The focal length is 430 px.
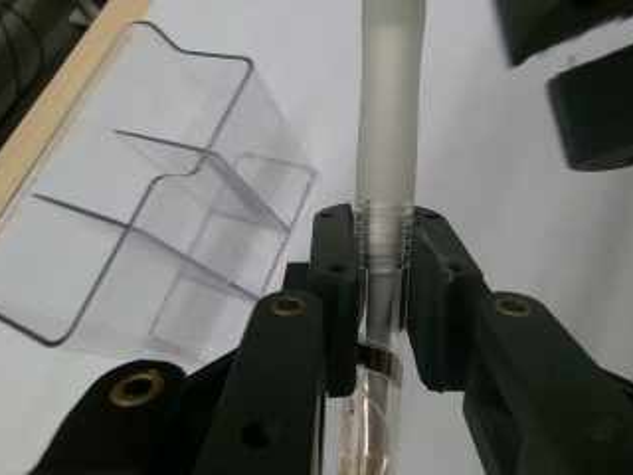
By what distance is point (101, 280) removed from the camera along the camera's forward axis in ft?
0.46

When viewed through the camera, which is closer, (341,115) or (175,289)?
(175,289)

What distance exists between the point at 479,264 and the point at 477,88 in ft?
0.35

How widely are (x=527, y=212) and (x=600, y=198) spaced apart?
0.03m

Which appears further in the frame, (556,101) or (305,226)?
(305,226)

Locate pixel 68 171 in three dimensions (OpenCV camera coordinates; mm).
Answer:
(-103, -28, 186)

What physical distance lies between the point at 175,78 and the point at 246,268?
0.318ft

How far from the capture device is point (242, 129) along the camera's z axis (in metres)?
0.18

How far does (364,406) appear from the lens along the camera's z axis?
85mm

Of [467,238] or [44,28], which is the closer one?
[467,238]

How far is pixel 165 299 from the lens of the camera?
0.17m

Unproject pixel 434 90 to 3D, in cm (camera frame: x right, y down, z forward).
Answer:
(7.0, -8.7, 25.0)

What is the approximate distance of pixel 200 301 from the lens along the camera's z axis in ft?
0.62

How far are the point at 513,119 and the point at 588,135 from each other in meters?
0.16

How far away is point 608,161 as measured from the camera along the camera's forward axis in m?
0.08

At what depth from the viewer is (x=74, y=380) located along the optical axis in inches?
9.99

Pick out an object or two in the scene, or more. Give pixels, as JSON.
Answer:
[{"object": "clear plastic organiser", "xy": [145, 228]}, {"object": "pen", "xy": [386, 97]}]

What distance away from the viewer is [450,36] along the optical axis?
262 mm
